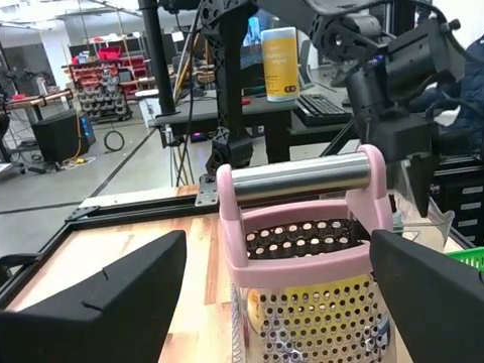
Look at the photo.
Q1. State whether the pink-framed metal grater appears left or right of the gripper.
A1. Right, judging by the image.

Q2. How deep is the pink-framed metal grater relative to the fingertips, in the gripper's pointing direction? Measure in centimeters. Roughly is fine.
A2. 8 centimeters ahead.

